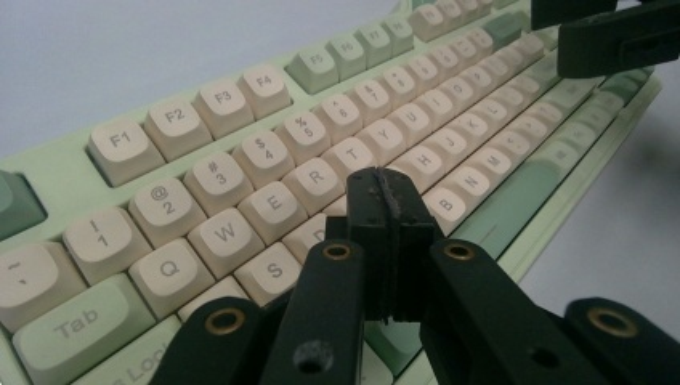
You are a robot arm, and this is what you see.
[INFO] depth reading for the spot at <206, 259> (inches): 4
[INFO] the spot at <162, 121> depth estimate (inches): 5
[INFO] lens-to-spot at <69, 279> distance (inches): 4
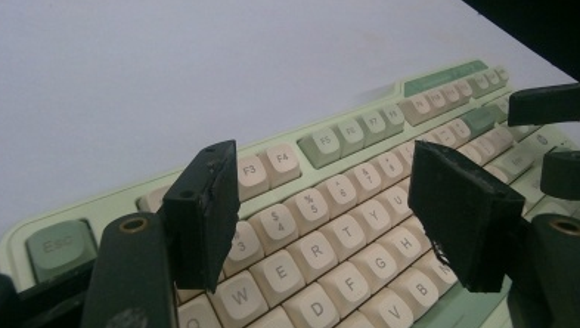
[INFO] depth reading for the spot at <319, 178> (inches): 7
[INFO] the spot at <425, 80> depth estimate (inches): 10
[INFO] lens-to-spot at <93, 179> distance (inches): 7
